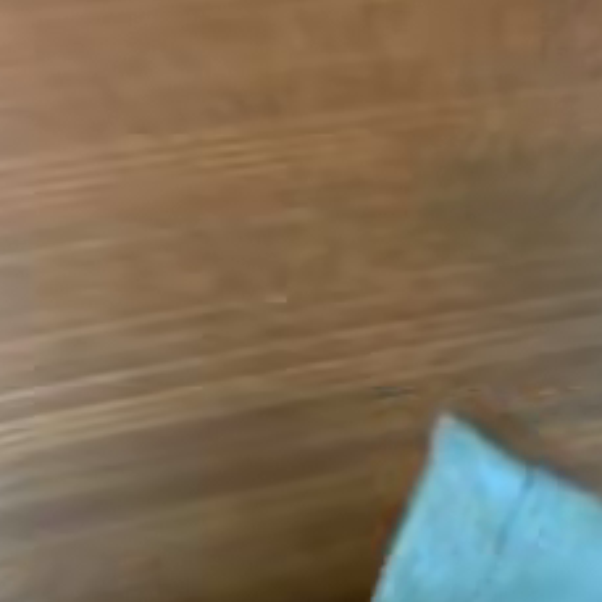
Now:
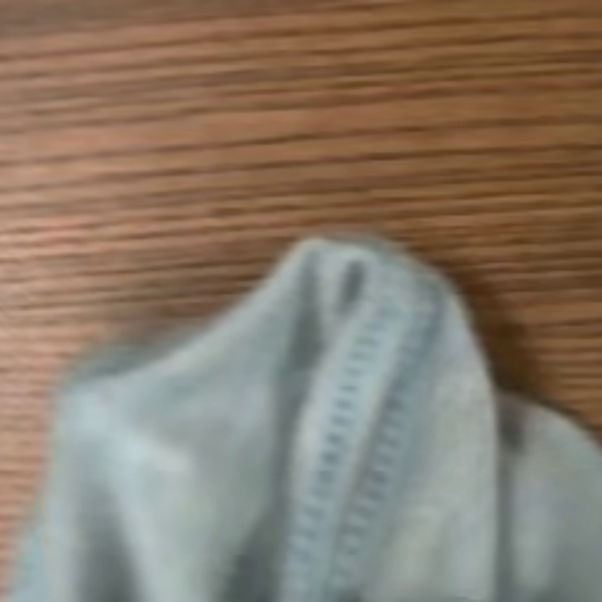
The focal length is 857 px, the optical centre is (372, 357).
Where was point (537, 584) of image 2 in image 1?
out of view
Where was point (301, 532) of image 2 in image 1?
out of view
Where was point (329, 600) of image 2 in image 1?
out of view
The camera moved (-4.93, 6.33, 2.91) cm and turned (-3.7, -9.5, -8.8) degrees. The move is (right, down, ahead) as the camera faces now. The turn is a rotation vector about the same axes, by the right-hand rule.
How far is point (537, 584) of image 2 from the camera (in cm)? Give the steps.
Same point in image 1: out of view, so can't triangulate
Estimated depth ≈ 12.5 cm
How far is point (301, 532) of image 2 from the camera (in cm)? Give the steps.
Same point in image 1: out of view, so can't triangulate
Estimated depth ≈ 11.9 cm
